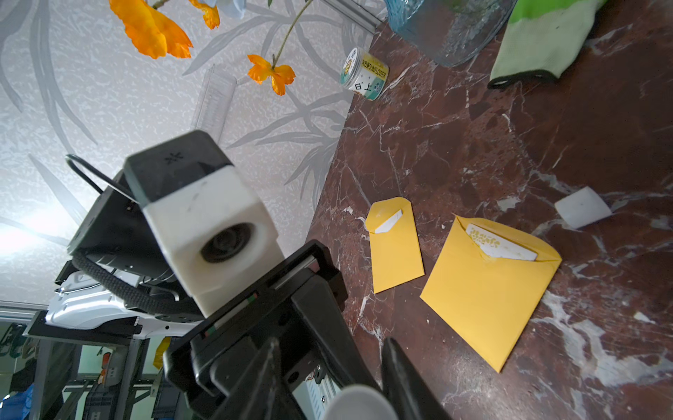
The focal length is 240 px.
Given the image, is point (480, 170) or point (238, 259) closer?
point (238, 259)

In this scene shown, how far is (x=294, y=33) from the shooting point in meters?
0.681

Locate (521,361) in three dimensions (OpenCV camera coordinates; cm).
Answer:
(16.9, 12.3, 20.7)

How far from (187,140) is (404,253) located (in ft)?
1.095

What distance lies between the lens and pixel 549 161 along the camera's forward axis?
224mm

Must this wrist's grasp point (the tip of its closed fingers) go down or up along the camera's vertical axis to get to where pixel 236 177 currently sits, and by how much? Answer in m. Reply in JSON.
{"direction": "up", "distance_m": 0.061}

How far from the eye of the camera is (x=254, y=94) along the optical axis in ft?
2.263

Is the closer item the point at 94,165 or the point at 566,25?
the point at 566,25

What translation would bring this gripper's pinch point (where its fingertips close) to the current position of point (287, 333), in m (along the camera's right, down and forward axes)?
(-0.023, 0.011, 0.034)

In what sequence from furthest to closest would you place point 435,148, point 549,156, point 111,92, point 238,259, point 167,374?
point 111,92
point 435,148
point 549,156
point 167,374
point 238,259

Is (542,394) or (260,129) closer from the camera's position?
(542,394)

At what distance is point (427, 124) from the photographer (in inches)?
15.32

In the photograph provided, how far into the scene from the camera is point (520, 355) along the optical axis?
0.681 feet

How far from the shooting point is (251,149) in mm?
722

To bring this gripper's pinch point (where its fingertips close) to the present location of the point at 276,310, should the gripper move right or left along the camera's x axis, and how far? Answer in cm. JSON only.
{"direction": "left", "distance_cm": 2.7}

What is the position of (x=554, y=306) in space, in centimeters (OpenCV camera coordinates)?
(18.8, 7.4, 19.6)

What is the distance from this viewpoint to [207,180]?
0.250 ft

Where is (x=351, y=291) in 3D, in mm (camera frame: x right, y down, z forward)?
(46, 149, 471)

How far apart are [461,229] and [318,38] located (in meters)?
0.675

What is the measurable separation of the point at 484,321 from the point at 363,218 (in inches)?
11.28

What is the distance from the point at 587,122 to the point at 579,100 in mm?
23

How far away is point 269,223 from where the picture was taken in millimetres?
83

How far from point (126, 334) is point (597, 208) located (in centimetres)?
56.7

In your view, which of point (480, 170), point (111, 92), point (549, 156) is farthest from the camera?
point (111, 92)

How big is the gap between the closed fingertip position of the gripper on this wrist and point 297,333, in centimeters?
4.3

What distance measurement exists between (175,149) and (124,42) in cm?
76.4

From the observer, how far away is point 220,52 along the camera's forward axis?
642 mm
